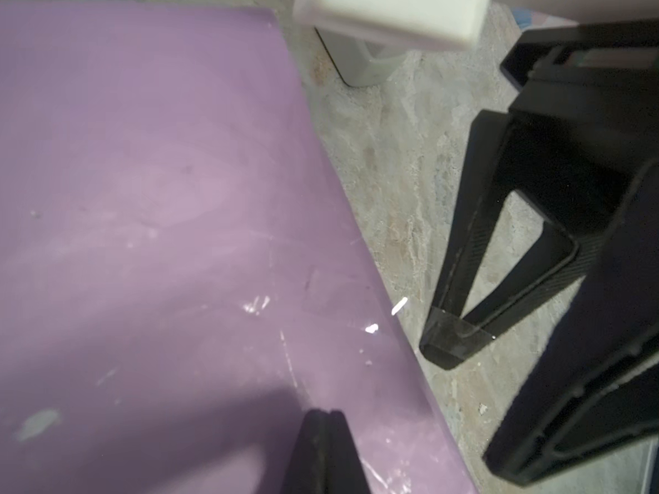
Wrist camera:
Getting the fingertips onto the lilac paper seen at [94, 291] requires moving 4.7 cm to the left, 4.0 cm up and 0.2 cm forward.
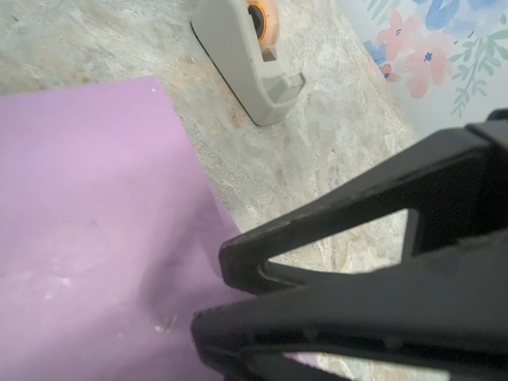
Getting the fingertips onto the lilac sheet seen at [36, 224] requires moving 5.4 cm to the left, 5.0 cm up and 0.5 cm forward.
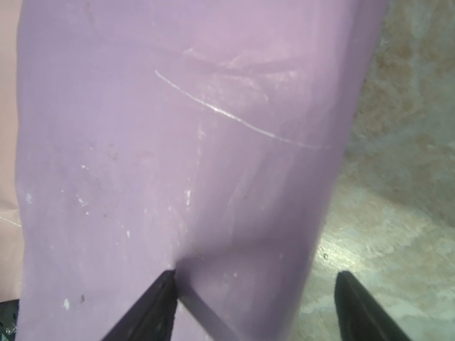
Getting the fingertips onto the lilac sheet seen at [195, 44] requires moving 1.7 cm to the left, 8.1 cm up and 1.2 cm forward.
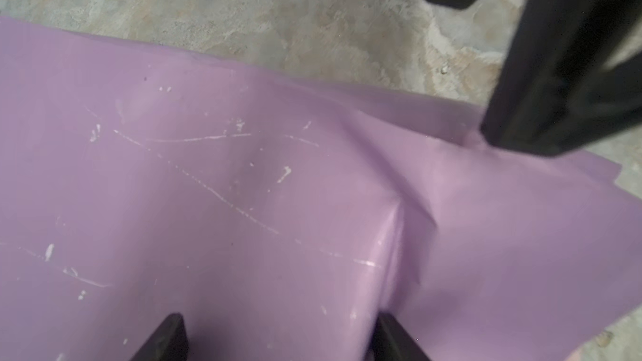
Getting the fingertips onto the lilac paper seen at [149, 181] requires moving 4.9 cm to the left, 2.4 cm up and 4.1 cm forward.
